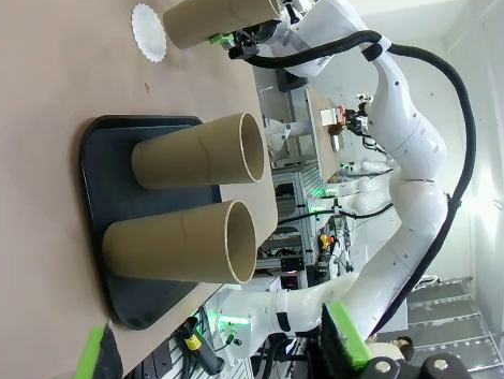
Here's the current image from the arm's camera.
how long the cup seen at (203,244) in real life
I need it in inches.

6.6

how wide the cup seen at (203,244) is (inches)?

2.8

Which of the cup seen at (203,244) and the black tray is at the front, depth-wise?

cup

